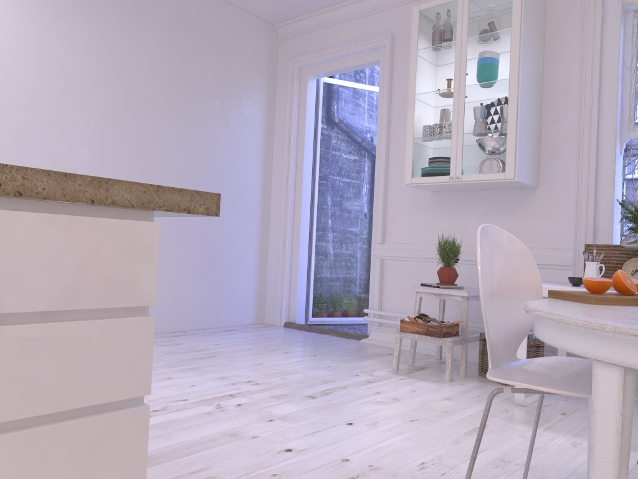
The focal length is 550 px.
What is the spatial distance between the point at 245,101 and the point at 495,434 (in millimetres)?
3811

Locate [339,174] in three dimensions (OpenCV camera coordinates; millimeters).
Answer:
(208, -643, 5510)

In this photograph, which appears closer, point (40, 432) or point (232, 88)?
point (40, 432)

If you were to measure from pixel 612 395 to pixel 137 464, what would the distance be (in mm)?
887

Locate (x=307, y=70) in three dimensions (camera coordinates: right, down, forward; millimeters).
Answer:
(-110, -1613, 5269)

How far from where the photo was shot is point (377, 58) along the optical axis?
15.5 feet

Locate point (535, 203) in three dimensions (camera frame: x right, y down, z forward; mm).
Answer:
(1471, -248, 3754)

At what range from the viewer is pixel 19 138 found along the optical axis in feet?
12.1

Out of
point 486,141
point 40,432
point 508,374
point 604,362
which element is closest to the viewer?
point 40,432

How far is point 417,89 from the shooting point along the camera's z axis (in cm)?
394

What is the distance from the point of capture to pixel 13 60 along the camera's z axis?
365cm

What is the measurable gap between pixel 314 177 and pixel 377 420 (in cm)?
327

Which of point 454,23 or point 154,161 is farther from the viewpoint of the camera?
point 154,161

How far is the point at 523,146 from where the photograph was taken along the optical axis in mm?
3522

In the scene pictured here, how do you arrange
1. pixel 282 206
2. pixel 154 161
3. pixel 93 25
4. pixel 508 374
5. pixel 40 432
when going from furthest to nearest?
pixel 282 206 > pixel 154 161 > pixel 93 25 > pixel 508 374 > pixel 40 432

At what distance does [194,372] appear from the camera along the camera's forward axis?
3197 mm

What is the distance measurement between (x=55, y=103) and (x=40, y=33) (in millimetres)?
472

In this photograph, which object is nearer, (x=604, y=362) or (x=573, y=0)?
(x=604, y=362)

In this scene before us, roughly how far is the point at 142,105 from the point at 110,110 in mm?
278

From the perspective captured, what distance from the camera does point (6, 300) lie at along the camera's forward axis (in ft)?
2.58

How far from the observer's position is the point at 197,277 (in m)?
4.81

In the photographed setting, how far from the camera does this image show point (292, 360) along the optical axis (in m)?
3.67

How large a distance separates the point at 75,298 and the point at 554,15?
3.83 metres
